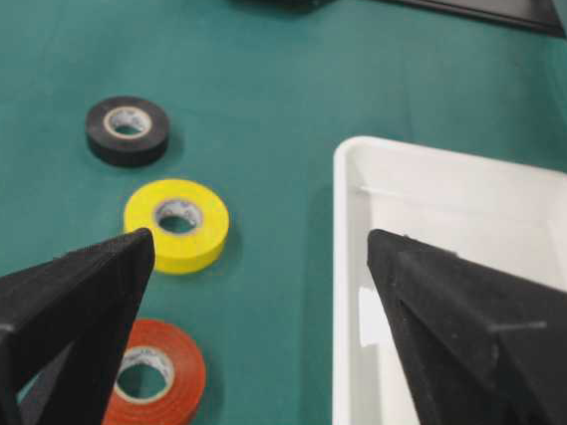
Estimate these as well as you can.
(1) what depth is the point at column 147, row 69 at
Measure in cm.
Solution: 59.7 centimetres
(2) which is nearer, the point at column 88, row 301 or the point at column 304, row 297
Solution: the point at column 88, row 301
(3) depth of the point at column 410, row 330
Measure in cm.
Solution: 13.0 centimetres
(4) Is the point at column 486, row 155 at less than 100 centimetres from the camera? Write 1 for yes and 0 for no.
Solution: 1
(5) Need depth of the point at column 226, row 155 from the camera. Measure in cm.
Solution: 54.1 centimetres
